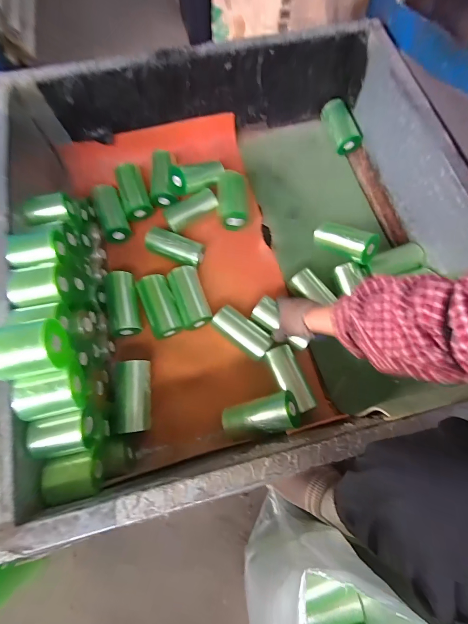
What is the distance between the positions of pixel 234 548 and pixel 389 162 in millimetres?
805

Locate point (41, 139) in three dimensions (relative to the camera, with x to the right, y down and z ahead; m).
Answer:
(-0.422, -0.378, 0.635)

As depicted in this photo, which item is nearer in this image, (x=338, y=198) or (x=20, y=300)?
(x=20, y=300)

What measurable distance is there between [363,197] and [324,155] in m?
0.159

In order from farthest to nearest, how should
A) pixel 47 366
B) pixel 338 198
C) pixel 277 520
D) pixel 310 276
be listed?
1. pixel 338 198
2. pixel 310 276
3. pixel 277 520
4. pixel 47 366

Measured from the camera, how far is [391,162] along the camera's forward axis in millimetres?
630

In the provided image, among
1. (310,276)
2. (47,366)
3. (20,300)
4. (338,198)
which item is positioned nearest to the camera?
(47,366)

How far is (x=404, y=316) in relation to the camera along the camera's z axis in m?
0.290

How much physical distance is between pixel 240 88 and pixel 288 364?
61.9 cm

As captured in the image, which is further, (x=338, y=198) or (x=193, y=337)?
(x=338, y=198)

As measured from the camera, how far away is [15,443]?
0.371 m

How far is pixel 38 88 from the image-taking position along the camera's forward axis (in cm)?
57.1

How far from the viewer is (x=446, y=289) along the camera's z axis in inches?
10.78

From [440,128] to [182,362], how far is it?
2.159 ft

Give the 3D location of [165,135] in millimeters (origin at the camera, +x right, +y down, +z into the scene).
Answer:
(-164, -424, 696)

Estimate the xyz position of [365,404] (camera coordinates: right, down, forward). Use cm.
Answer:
(23.2, 16.3, 50.7)

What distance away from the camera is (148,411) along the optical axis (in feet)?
1.687

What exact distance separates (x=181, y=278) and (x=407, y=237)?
1.682 ft

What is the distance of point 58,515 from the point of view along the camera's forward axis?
0.336 m

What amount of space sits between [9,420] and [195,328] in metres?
0.323

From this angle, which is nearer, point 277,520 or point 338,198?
point 277,520

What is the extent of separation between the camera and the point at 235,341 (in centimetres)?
57.5

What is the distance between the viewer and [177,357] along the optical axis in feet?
1.907
